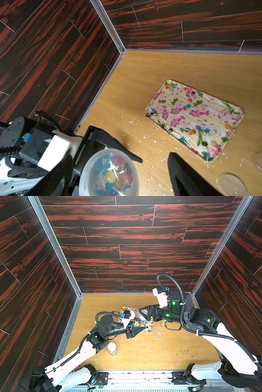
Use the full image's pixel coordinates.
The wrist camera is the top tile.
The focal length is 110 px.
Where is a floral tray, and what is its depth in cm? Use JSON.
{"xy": [238, 110], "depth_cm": 38.1}
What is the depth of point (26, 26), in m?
0.474
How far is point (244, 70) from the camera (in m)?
0.428
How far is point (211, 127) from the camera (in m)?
0.398
